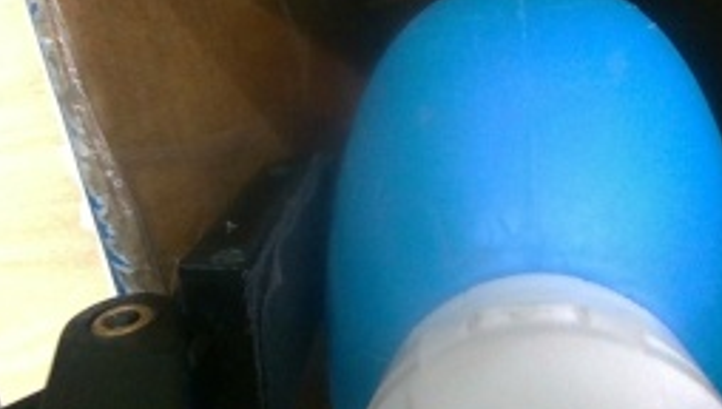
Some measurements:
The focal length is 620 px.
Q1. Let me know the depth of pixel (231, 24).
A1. roughly 0.114 meters

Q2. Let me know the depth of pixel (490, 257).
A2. roughly 0.071 meters

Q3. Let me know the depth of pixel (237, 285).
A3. roughly 0.072 meters

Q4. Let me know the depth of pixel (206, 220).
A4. roughly 0.078 meters

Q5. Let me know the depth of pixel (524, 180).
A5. roughly 0.072 meters

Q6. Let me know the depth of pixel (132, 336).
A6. roughly 0.070 meters

